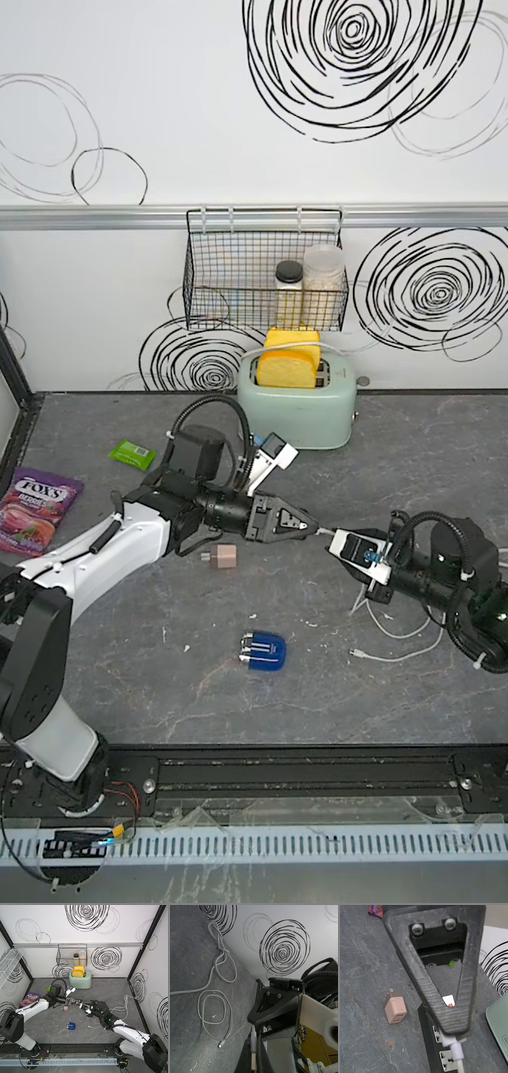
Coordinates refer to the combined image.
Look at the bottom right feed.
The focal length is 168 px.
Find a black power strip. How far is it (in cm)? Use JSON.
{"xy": [440, 1054], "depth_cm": 31.0}
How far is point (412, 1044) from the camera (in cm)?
32.4
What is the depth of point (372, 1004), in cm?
33.1
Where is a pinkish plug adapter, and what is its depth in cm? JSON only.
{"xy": [395, 1009], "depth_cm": 30.5}
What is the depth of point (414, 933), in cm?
10.6
